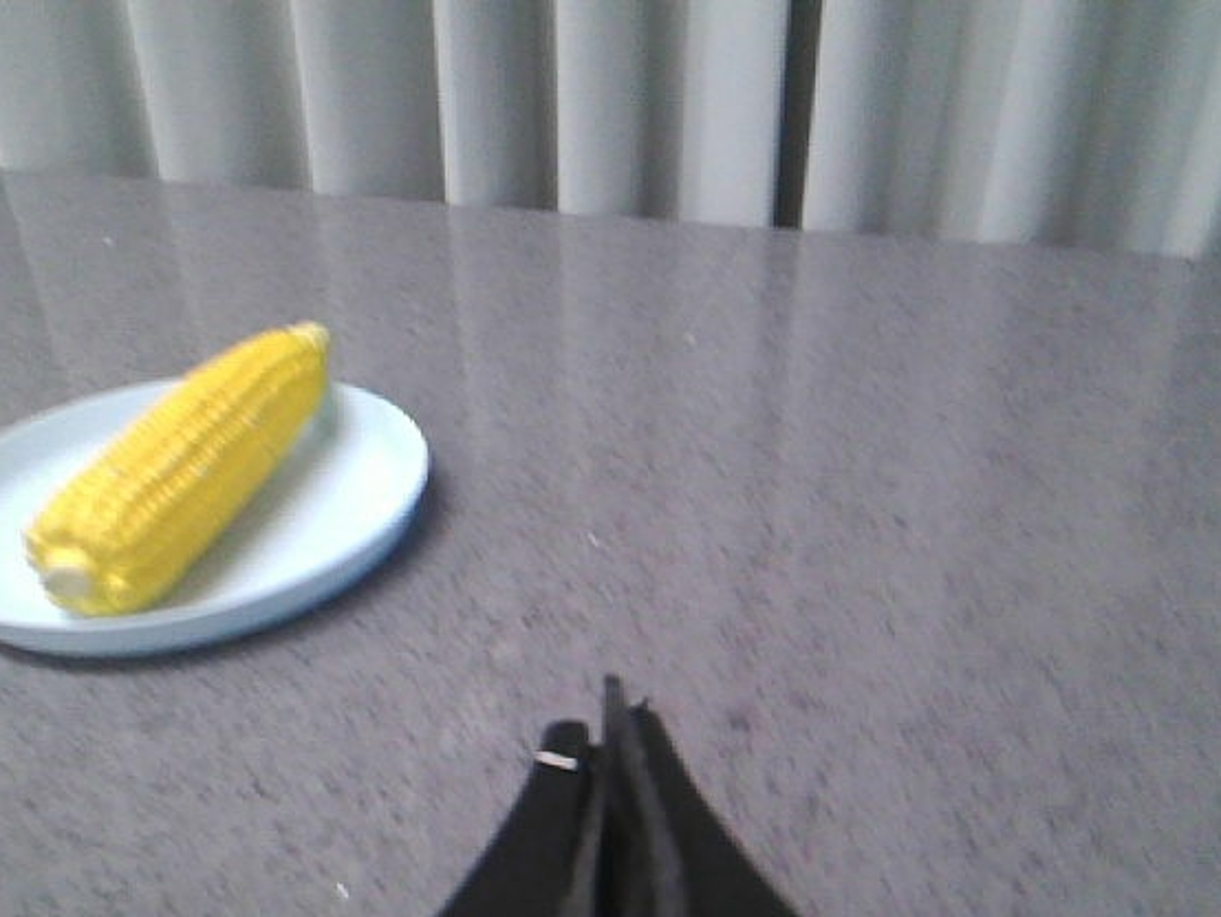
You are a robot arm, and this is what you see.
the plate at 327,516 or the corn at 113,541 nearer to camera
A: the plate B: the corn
B
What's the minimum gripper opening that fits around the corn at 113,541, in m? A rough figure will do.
0.05m
